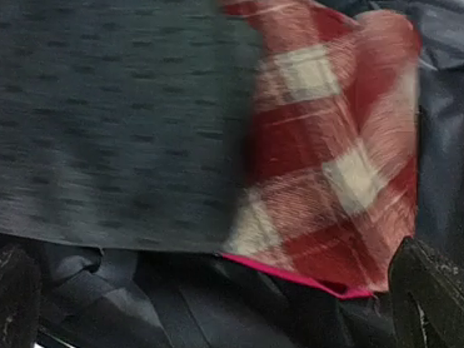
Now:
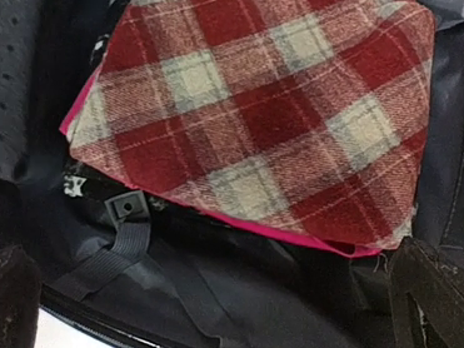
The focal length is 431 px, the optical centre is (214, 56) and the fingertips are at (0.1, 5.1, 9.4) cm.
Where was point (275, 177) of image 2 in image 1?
[269, 211]
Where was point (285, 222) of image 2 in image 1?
[277, 258]
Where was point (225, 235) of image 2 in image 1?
[216, 267]
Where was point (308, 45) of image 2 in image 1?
[313, 76]
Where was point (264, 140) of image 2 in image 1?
[259, 171]
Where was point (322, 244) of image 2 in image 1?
[314, 282]
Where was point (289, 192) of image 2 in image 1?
[282, 228]
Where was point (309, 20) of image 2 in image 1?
[317, 50]
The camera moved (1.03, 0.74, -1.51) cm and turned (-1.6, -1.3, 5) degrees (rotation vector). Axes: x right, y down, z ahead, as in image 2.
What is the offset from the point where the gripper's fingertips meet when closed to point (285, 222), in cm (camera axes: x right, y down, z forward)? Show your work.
In image 1: (277, 258)
Lens distortion: too large to triangulate
Estimated depth ~ 26.7 cm
Right of the camera ~ 4.7 cm
Down from the camera ~ 10.9 cm
Offset = (right, down, depth) - fingertips = (4.7, 10.9, 26.7) - (0.1, 5.1, 9.4) = (4.6, 5.8, 17.3) cm
Between the fingers? no
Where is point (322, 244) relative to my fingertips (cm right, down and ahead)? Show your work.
In image 1: (314, 282)
Lens distortion: too large to triangulate
Estimated depth ~ 27.8 cm
Right of the camera ~ 7.6 cm
Down from the camera ~ 13.3 cm
Offset = (right, down, depth) - fingertips = (7.6, 13.3, 27.8) - (0.1, 5.1, 9.4) = (7.5, 8.2, 18.4) cm
Between the fingers? no
